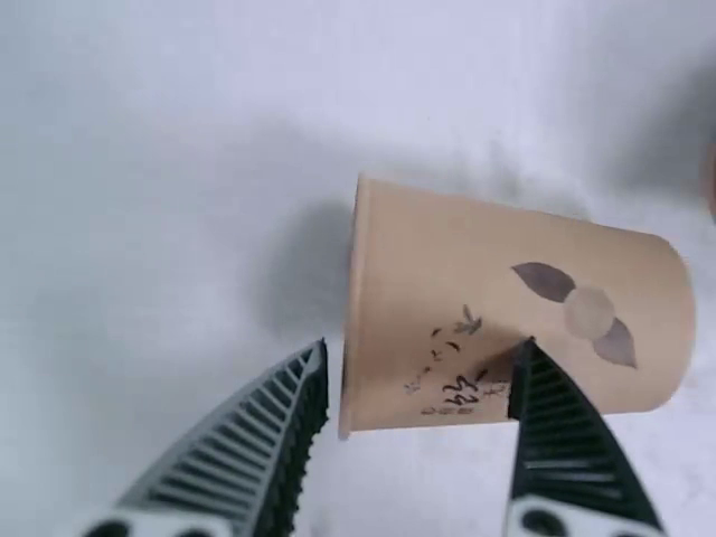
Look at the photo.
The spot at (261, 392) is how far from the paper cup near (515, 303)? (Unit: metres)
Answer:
0.066
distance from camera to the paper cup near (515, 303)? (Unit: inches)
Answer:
5.0
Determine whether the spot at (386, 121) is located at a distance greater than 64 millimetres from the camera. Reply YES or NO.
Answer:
YES
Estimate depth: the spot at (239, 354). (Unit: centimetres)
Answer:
18.4
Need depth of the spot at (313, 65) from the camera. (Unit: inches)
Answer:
6.0
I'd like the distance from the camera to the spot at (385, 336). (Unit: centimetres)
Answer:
12.2
